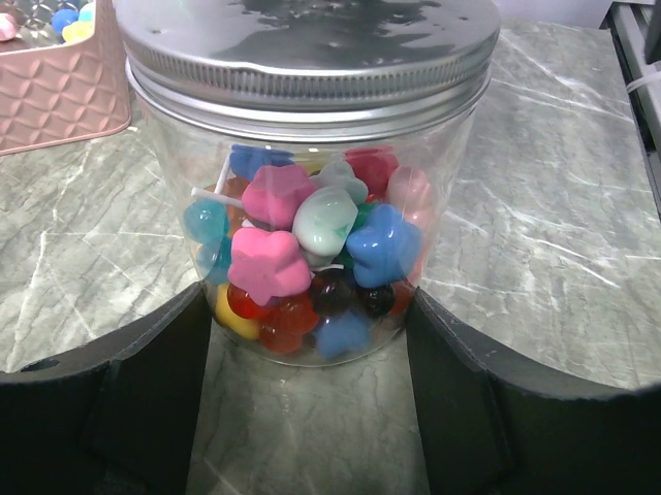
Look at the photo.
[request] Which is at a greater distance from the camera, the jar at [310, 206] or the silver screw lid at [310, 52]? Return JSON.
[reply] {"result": "jar"}
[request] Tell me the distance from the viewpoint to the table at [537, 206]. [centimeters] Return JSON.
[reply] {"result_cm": 19.3}
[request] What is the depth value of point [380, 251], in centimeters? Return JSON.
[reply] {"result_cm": 10.2}
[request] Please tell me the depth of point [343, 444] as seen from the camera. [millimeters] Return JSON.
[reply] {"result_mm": 123}
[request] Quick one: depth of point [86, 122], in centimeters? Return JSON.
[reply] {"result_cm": 21.9}
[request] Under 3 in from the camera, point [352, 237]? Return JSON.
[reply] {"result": false}
